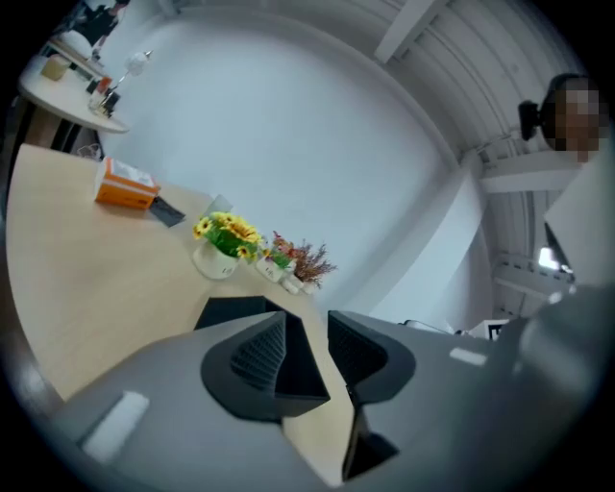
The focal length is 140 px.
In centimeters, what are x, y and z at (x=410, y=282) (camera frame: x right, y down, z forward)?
(73.6, 27.7, 88.6)

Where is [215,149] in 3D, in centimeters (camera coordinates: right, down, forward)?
(-66.8, -69.2, 83.7)

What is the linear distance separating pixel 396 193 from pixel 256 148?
1128 mm

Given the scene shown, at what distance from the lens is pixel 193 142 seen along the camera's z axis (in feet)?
2.613

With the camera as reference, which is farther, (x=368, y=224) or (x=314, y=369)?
(x=368, y=224)

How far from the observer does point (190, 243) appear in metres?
0.368

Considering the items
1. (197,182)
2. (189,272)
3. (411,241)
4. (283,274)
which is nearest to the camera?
(189,272)

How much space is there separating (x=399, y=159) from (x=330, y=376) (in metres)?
1.469

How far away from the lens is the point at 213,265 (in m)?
0.330

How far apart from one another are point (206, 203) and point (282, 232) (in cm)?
51.3

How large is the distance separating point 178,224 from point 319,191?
84.0cm

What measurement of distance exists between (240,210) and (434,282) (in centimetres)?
158.6

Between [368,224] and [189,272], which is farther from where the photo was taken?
[368,224]

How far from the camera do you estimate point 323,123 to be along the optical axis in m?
0.892

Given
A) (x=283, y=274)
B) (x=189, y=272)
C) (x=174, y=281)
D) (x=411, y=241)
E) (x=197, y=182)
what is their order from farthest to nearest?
1. (x=411, y=241)
2. (x=197, y=182)
3. (x=283, y=274)
4. (x=189, y=272)
5. (x=174, y=281)

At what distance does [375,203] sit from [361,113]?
0.766 meters

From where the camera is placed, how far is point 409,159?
100.2cm

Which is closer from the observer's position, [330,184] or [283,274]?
[283,274]

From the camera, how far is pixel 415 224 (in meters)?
1.095

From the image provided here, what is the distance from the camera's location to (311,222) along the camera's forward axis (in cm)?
100.4

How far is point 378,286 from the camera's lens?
0.980 metres

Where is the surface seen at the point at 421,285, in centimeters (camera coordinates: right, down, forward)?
(85.9, 31.5, 90.5)

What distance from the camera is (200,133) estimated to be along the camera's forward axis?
2.590ft
